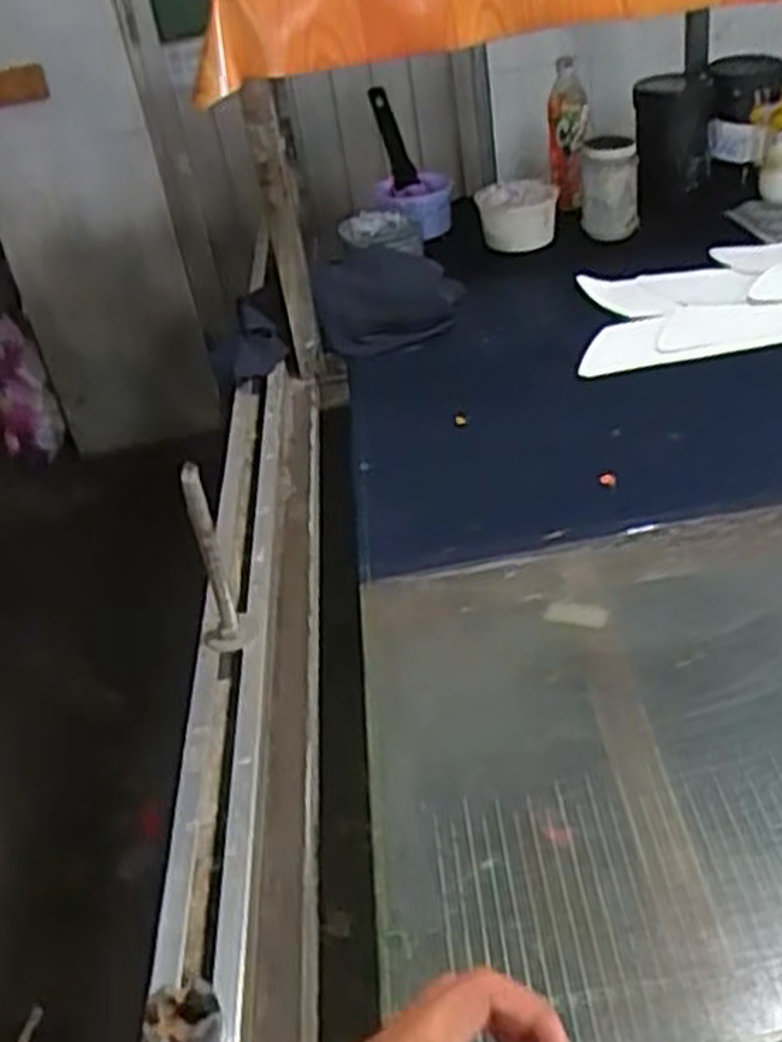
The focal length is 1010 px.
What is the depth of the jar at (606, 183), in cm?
151.2
